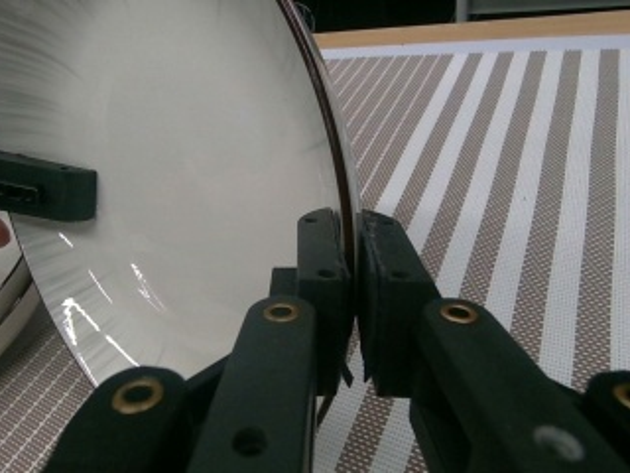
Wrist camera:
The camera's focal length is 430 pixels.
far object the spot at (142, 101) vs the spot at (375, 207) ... spot at (375, 207)
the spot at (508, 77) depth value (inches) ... 11.9
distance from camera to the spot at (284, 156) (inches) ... 5.1
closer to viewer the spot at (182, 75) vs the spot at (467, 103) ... spot at (182, 75)
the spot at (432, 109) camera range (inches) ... 11.7
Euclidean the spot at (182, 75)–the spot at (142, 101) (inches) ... 1.1
